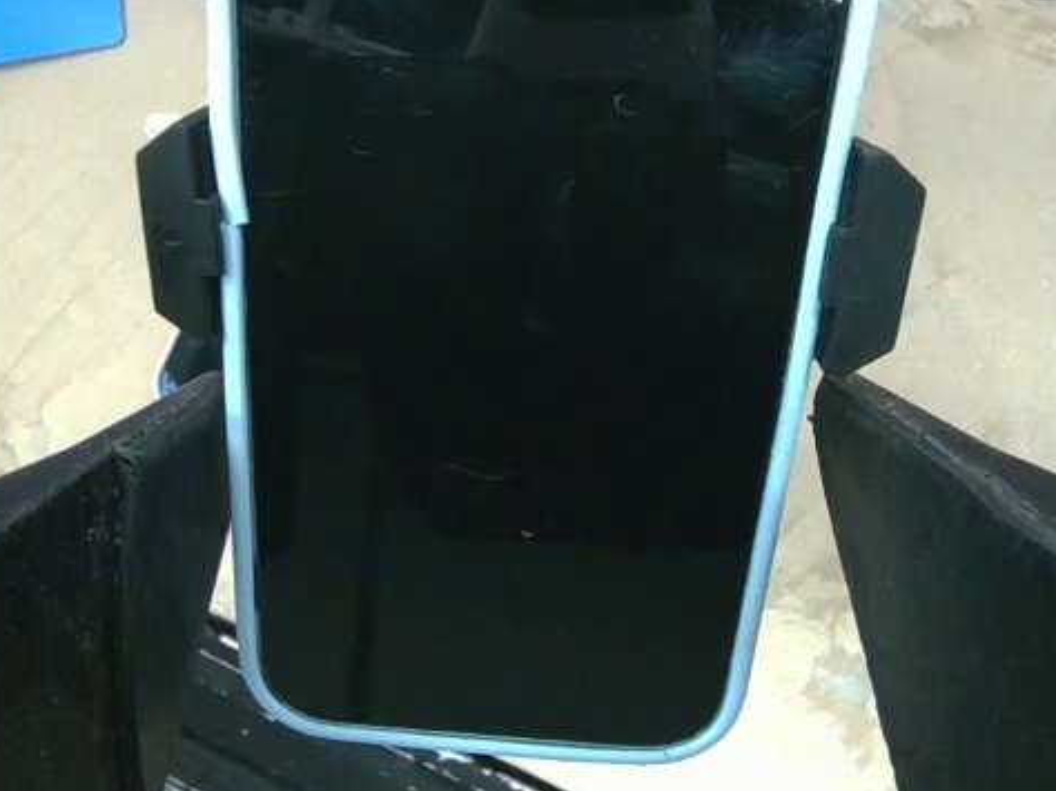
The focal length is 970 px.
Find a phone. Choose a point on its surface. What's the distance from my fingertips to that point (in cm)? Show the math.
Where the fingertips would meet: pixel (528, 393), depth ≈ 15.0 cm
Phone: pixel (546, 237), depth ≈ 11.9 cm
Ahead = object depth - fingertip depth = 11.9 - 15.0 = -3.1 cm
Right of the fingertips ≈ 0.3 cm
Down from the fingertips ≈ -2.2 cm
Distance = √(ahead² + right² + down²) = √((-3.1)² + 0.3² + (-2.2)²) = 3.8 cm
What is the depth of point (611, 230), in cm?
11.8
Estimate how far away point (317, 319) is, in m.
0.123
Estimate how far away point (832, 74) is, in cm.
11.1
